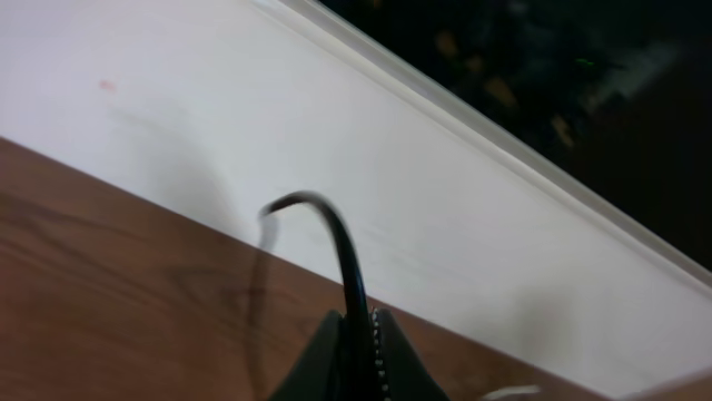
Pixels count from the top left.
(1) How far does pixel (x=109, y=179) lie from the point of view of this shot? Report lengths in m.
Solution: 0.534 m
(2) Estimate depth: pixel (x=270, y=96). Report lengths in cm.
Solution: 43.8 cm
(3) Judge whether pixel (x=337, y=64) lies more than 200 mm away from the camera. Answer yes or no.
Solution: yes
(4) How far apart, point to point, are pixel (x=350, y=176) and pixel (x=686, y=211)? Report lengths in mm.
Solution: 602 mm
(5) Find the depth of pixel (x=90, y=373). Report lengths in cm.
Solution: 39.1 cm
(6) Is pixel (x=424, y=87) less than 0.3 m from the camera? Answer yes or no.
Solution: no
